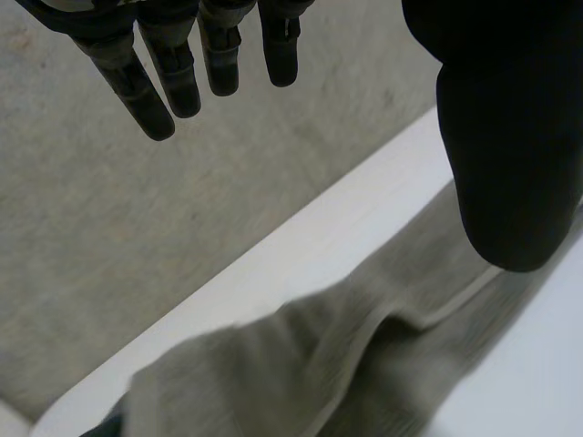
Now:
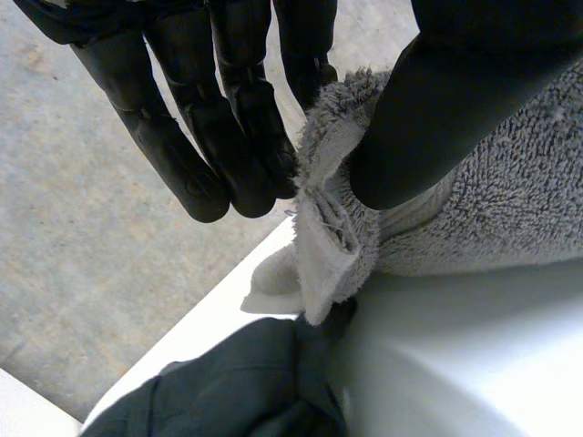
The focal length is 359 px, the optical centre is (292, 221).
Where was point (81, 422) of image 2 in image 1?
[32, 424]
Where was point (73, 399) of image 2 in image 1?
[26, 399]
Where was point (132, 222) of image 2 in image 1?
[109, 224]
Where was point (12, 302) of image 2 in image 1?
out of view
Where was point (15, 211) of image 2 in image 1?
out of view
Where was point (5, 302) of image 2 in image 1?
out of view
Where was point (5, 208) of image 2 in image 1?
out of view
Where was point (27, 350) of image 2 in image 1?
out of view
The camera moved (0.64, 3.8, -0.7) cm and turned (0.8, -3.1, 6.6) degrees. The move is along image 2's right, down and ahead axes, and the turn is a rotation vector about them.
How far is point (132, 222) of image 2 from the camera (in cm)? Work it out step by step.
Match in image 1: (109, 224)
Lens distortion: small
Corrected for the turn = (109, 224) rotated by (-0.8, 3.1, -6.6) degrees = (134, 248)
Parallax in y = 248 − 222 = 26 px
Pixels from centre = 248 − 221 = 27 px
Depth = (focal length × move down − pixels from centre × move ahead) / parallax = (359 × 3.8 − 27 × (-0.7)) / 26 = (1364.2 − (-18.9)) / 26 = 1383.1 / 26 = 53.2 cm
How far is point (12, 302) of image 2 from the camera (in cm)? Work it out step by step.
Match in image 1: out of view, so can't triangulate
Depth ≈ 49.3 cm
